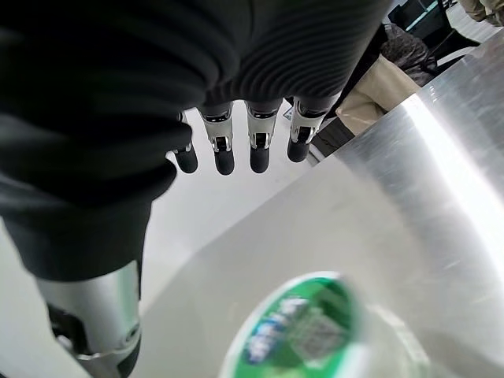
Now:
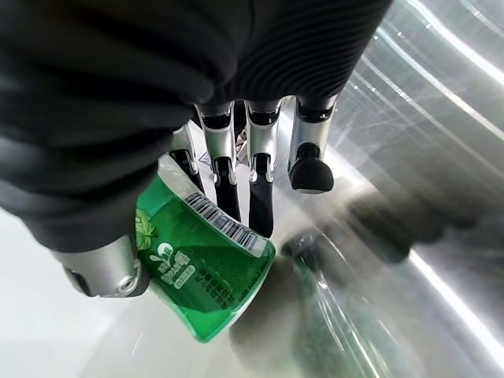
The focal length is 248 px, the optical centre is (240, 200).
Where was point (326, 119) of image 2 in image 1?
on the gripper
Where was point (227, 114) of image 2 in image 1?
on the gripper
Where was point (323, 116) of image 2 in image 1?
on the gripper
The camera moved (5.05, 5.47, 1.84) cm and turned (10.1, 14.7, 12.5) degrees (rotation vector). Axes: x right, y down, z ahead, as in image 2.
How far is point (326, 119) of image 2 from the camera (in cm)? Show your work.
In image 1: it moves with the camera, so can't triangulate
Depth by eye ≈ 10.5 cm
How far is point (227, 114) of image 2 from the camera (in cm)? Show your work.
In image 1: it moves with the camera, so can't triangulate
Depth by eye ≈ 14.0 cm
